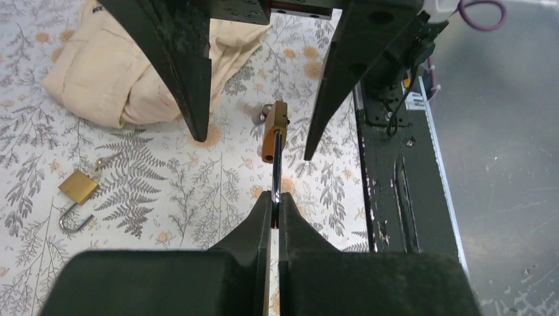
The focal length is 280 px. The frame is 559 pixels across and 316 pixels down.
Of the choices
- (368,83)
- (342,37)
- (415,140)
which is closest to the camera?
(342,37)

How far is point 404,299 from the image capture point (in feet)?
0.101

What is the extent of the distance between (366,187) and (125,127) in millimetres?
363

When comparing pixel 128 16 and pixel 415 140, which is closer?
pixel 128 16

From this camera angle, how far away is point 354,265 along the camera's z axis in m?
0.033

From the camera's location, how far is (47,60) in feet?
1.440

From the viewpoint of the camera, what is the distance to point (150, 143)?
40.4 cm

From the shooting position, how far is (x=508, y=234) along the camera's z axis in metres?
0.407

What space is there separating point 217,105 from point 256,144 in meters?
0.090

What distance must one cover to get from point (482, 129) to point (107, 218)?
0.591 m

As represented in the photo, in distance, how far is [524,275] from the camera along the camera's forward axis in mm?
386

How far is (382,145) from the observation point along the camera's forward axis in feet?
1.454

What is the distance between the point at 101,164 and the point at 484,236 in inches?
21.51

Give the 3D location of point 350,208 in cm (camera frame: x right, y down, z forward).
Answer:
(9.8, 6.7, 40.0)

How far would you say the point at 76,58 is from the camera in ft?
1.291

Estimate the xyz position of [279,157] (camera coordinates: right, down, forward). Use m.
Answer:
(-0.001, -0.002, 0.157)

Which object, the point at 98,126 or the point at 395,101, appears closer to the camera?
the point at 98,126
